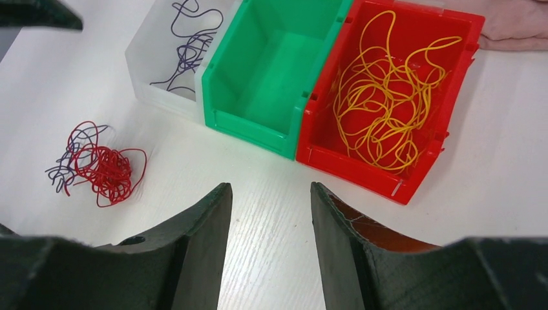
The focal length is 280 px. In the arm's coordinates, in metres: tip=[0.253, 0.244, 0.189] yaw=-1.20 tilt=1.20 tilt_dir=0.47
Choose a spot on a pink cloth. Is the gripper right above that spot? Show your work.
Pink cloth: pixel (514, 31)
Where the gripper would land: (310, 216)
Gap right in the picture ≈ 0.228 m
Gap up in the picture ≈ 0.186 m
Picture right, in the arm's axes = (cos(yaw), sin(yaw)) = (cos(-1.20), sin(-1.20)) = (0.362, -0.932)
Picture up, in the arm's axes = (-sin(yaw), cos(yaw)) = (0.932, 0.362)
Move = gap right · picture right + gap up · picture up = 0.228 · (0.362, -0.932) + 0.186 · (0.932, 0.362) = (0.256, -0.145) m
Goal = tip + move = (0.253, 0.244) + (0.256, -0.145) = (0.509, 0.099) m
Length of the move = √(0.256² + (-0.145)²) = 0.294 m
Lined up (within 0.02 m)? 0.294 ≥ 0.02, so no
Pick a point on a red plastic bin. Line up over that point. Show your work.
Red plastic bin: pixel (425, 24)
Where the gripper would land: (310, 216)
Gap right in the picture ≈ 0.126 m
Gap up in the picture ≈ 0.173 m
Picture right, in the arm's axes = (cos(yaw), sin(yaw)) = (cos(-1.20), sin(-1.20)) = (0.362, -0.932)
Picture up, in the arm's axes = (-sin(yaw), cos(yaw)) = (0.932, 0.362)
Move = gap right · picture right + gap up · picture up = 0.126 · (0.362, -0.932) + 0.173 · (0.932, 0.362) = (0.207, -0.055) m
Goal = tip + move = (0.253, 0.244) + (0.207, -0.055) = (0.460, 0.189) m
Length of the move = √(0.207² + (-0.055)²) = 0.214 m
Lined up to begin with (within 0.02 m)? 0.214 ≥ 0.02, so no
